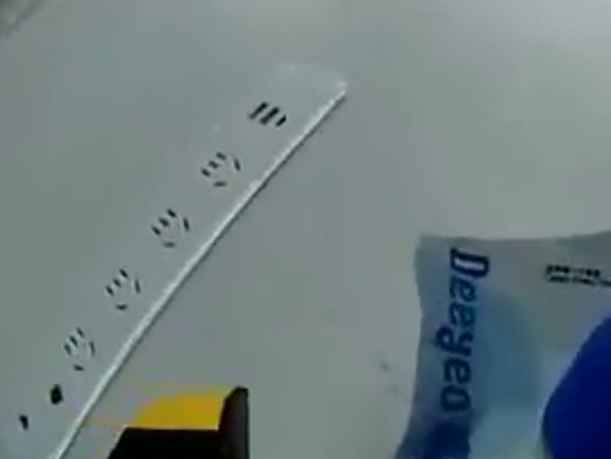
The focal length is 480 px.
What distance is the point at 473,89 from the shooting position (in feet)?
0.782

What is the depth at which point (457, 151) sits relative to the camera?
22.1cm

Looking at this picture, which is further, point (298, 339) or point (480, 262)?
point (298, 339)

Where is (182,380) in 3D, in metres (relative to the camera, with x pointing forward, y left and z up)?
(0.209, 0.059, -0.068)

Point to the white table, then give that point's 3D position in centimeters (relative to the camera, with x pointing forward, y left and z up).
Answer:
[578, 57], at (22.7, -15.1, 9.8)

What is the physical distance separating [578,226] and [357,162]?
111 millimetres

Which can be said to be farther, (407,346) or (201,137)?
(201,137)

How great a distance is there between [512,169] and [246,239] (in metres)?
0.132

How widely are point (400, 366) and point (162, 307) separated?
121mm

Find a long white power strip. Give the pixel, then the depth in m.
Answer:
[180,276], 0.238 m

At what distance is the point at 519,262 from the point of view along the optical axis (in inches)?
6.35

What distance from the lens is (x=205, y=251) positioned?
0.790 ft

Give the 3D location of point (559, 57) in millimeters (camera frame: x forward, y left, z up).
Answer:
(232, -141, 98)

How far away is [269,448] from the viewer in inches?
7.12

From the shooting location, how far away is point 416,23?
0.282m

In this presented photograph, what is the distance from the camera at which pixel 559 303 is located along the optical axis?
0.503 feet

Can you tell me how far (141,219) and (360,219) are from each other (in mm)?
130

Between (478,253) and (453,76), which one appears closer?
(478,253)

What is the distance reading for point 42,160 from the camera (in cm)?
34.3
